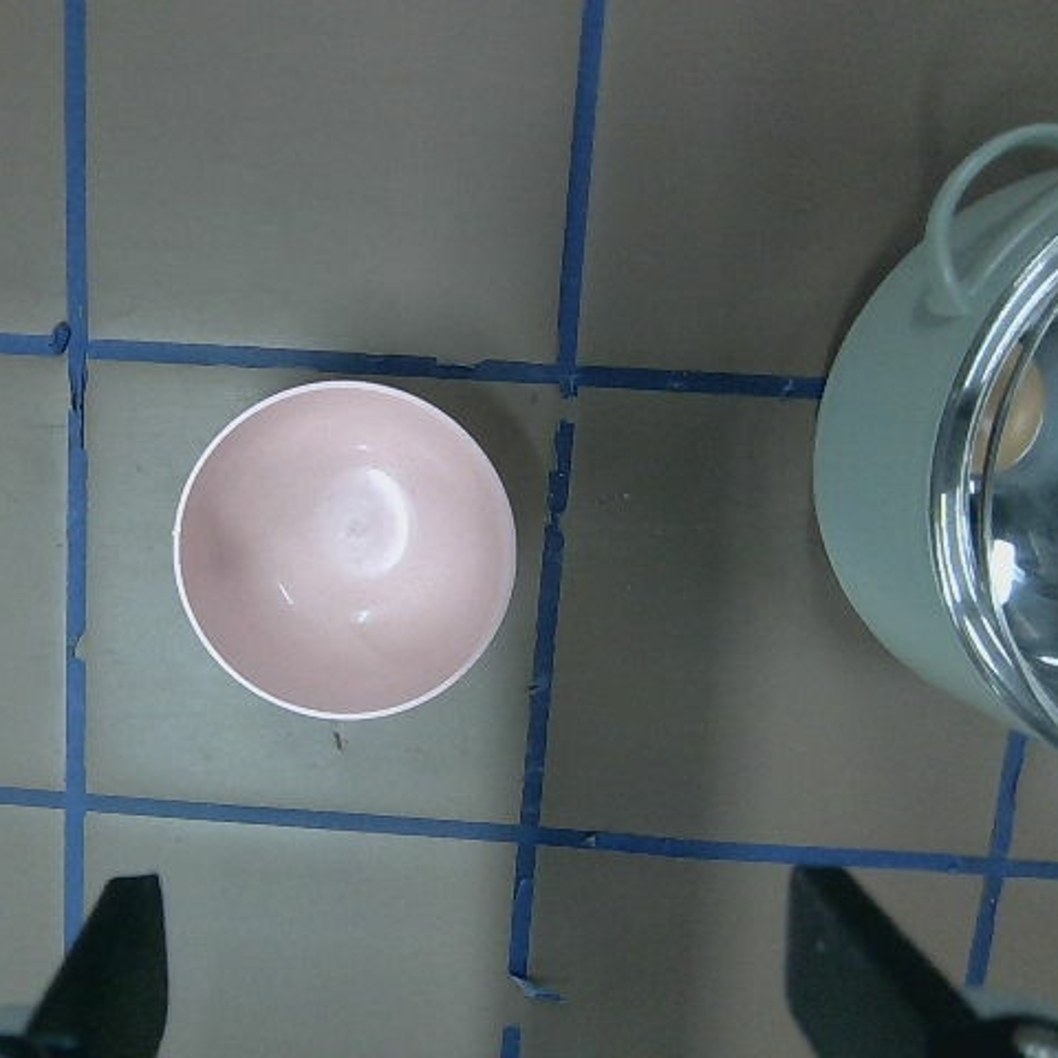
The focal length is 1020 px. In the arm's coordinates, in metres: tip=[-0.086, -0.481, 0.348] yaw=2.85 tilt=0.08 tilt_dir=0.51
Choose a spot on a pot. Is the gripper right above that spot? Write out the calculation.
Pot: pixel (953, 408)
Going straight down, the gripper lands at: (453, 539)
Offset right in the image ~ 0.179 m
Offset up in the image ~ 0.064 m
Image right, in the arm's axes = (cos(yaw), sin(yaw)) = (cos(2.85), sin(2.85)) = (-0.958, 0.287)
Image up, in the arm's axes = (-sin(yaw), cos(yaw)) = (-0.287, -0.958)
Move = offset right * image right + offset up * image up = 0.179 * (-0.958, 0.287) + 0.064 * (-0.287, -0.958) = (-0.190, -0.010) m
Goal = tip + move = (-0.086, -0.481) + (-0.190, -0.010) = (-0.276, -0.491) m
Length of the move = sqrt((-0.190)**2 + (-0.010)**2) = 0.190 m
Lined up (within 0.02 m)? 0.190 >= 0.02, so no
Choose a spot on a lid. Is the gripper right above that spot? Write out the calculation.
Lid: pixel (1012, 545)
Going straight down, the gripper lands at: (453, 539)
Offset right in the image ~ 0.247 m
Offset up in the image ~ 0.000 m
Image right, in the arm's axes = (cos(yaw), sin(yaw)) = (cos(2.85), sin(2.85)) = (-0.958, 0.287)
Image up, in the arm's axes = (-sin(yaw), cos(yaw)) = (-0.287, -0.958)
Move = offset right * image right + offset up * image up = 0.247 * (-0.958, 0.287) + 0.000 * (-0.287, -0.958) = (-0.237, 0.071) m
Goal = tip + move = (-0.086, -0.481) + (-0.237, 0.071) = (-0.323, -0.410) m
Length of the move = sqrt((-0.237)**2 + 0.071**2) = 0.247 m
Lined up (within 0.02 m)? 0.247 >= 0.02, so no
